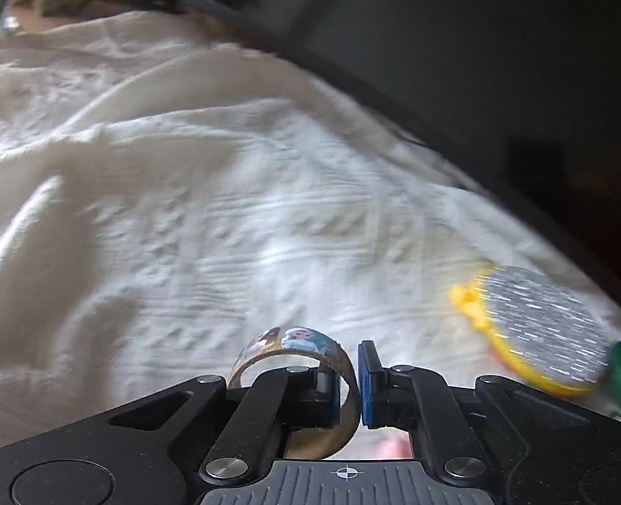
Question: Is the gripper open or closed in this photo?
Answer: Slightly open, nearly closed.

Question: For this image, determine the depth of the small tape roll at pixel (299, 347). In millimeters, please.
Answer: 121

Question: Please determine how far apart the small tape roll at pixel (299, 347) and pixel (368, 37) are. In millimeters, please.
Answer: 333

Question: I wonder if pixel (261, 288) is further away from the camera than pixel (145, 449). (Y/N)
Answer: Y

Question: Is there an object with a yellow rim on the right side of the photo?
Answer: Yes, there is.

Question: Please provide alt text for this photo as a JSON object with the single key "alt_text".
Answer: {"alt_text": "A black gripper reaches over a textured white cloth toward a ring-shaped roll with a printed pattern, with a silvery, yellow-rimmed object to the right and a large dark surface behind."}

